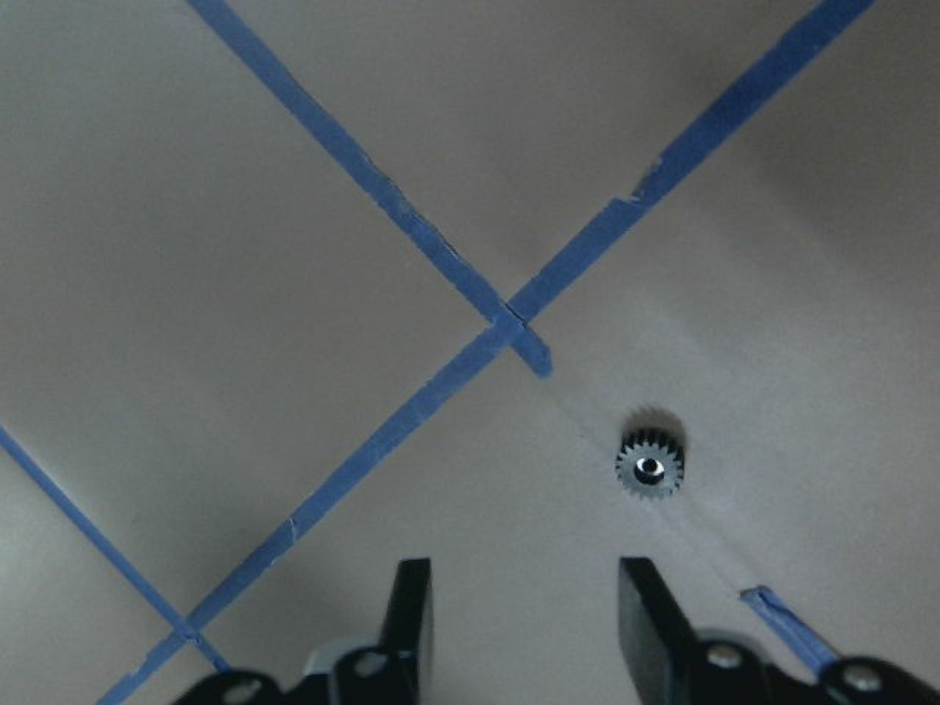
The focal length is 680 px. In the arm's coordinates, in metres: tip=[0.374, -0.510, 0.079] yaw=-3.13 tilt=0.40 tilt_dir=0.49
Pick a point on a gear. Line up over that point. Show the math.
Gear: at (651, 461)
Spot straight below the gripper: (594, 457)
Error right in the image ≈ 0.019 m
Error up in the image ≈ 0.001 m
Image right, in the arm's axes = (cos(yaw), sin(yaw)) = (cos(-3.13), sin(-3.13)) = (-1.000, -0.012)
Image up, in the arm's axes = (-sin(yaw), cos(yaw)) = (0.012, -1.000)
Move = error right × image right + error up × image up = 0.019 × (-1.000, -0.012) + 0.001 × (0.012, -1.000) = (-0.019, -0.001) m
New position = tip + move = (0.374, -0.510) + (-0.019, -0.001) = (0.355, -0.511) m
Length of the move = √((-0.019)² + (-0.001)²) = 0.019 m
Already lined up (within 0.02 m)? 0.019 < 0.02, so yes
